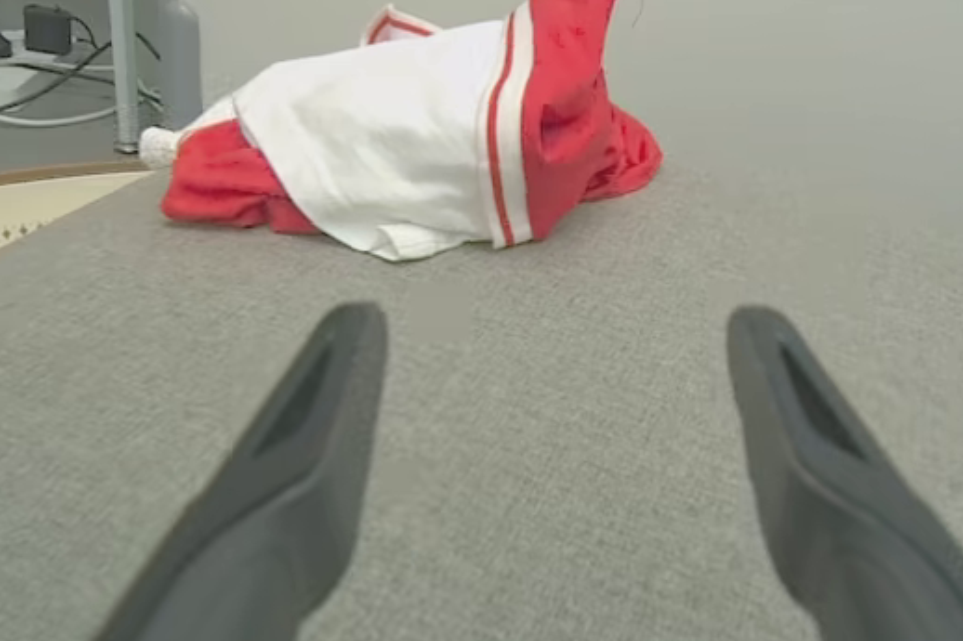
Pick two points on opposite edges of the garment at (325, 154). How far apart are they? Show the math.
Actual size ≈ 17.6 cm
Edge pixels: (168, 192), (606, 89)
Size in the image = √((606 − 168)² + (192 − 89)²) = 450 px
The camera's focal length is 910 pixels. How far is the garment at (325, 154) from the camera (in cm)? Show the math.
Distance from the camera = focal length × actual size ÷ size in the image = 910 × 17.6 ÷ 450 = 35.6 cm
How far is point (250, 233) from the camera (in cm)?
35.2
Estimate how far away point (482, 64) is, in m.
0.363
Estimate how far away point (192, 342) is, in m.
0.288
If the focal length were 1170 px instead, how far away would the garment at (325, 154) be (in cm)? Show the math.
Distance from the camera = focal length × actual size ÷ size in the image = 1170 × 17.6 ÷ 450 = 45.8 cm
